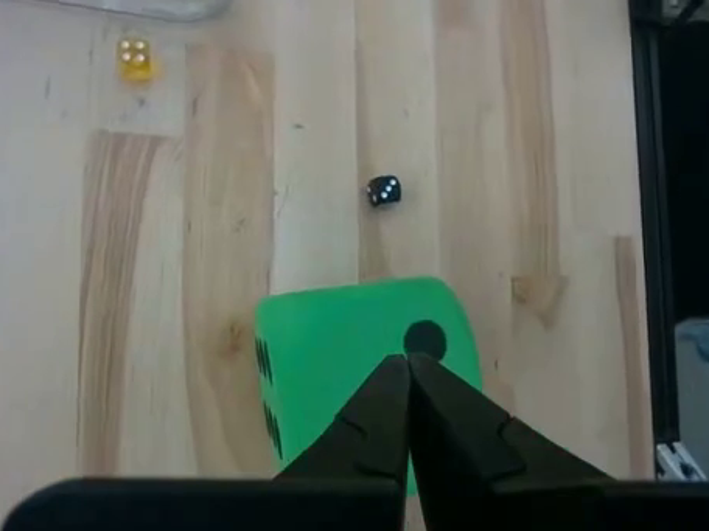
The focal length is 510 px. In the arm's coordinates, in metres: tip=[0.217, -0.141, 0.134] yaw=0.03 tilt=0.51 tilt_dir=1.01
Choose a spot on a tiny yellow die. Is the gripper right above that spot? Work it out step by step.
Tiny yellow die: at (134, 59)
Going straight down, the gripper lands at: (333, 352)
Error right in the picture ~ -0.078 m
Error up in the picture ~ 0.135 m
Picture right, in the arm's axes = (cos(yaw), sin(yaw)) = (cos(0.03), sin(0.03)) = (1.000, 0.030)
Picture up, in the arm's axes = (-sin(yaw), cos(yaw)) = (-0.030, 1.000)
Move = error right * picture right + error up * picture up = -0.078 * (1.000, 0.030) + 0.135 * (-0.030, 1.000) = (-0.082, 0.133) m
Target = tip + move = (0.217, -0.141) + (-0.082, 0.133) = (0.135, -0.008) m
Distance to move = sqrt((-0.082)**2 + 0.133**2) = 0.156 m
Lined up (within 0.02 m)? 0.156 >= 0.02, so no
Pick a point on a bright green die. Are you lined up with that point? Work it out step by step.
Bright green die: at (331, 331)
Going straight down, the gripper lands at: (333, 352)
Error right in the picture ~ 0.000 m
Error up in the picture ~ 0.008 m
Picture right, in the arm's axes = (cos(yaw), sin(yaw)) = (cos(0.03), sin(0.03)) = (1.000, 0.030)
Picture up, in the arm's axes = (-sin(yaw), cos(yaw)) = (-0.030, 1.000)
Move = error right * picture right + error up * picture up = 0.000 * (1.000, 0.030) + 0.008 * (-0.030, 1.000) = (0.000, 0.008) m
Target = tip + move = (0.217, -0.141) + (0.000, 0.008) = (0.217, -0.133) m
Distance to move = sqrt(0.000**2 + 0.008**2) = 0.008 m
Lined up (within 0.02 m)? 0.008 < 0.02, so yes
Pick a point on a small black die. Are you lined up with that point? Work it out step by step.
Small black die: at (383, 188)
Going straight down, the gripper lands at: (333, 352)
Error right in the picture ~ 0.042 m
Error up in the picture ~ 0.078 m
Picture right, in the arm's axes = (cos(yaw), sin(yaw)) = (cos(0.03), sin(0.03)) = (1.000, 0.030)
Picture up, in the arm's axes = (-sin(yaw), cos(yaw)) = (-0.030, 1.000)
Move = error right * picture right + error up * picture up = 0.042 * (1.000, 0.030) + 0.078 * (-0.030, 1.000) = (0.040, 0.079) m
Target = tip + move = (0.217, -0.141) + (0.040, 0.079) = (0.257, -0.062) m
Distance to move = sqrt(0.040**2 + 0.079**2) = 0.089 m
Lined up (within 0.02 m)? 0.089 >= 0.02, so no
